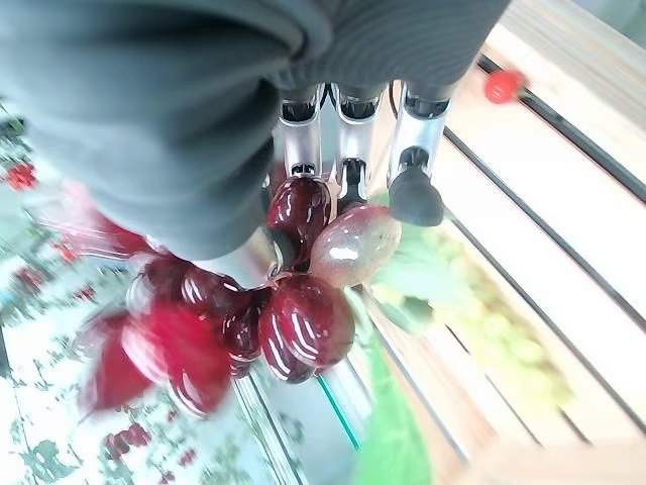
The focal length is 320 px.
Relative to the camera, the point at <479, 275> sits at a depth of 39.9 cm.
In this image, the depth of the point at <540, 56> is roughly 26.4 cm.
In this image, the depth of the point at <233, 128> is roughly 5.7 cm.
Looking through the camera, the point at <578, 418> is about 35.9 cm away.
Along the camera's viewing axis, the point at <511, 172> is 33.1 cm out.
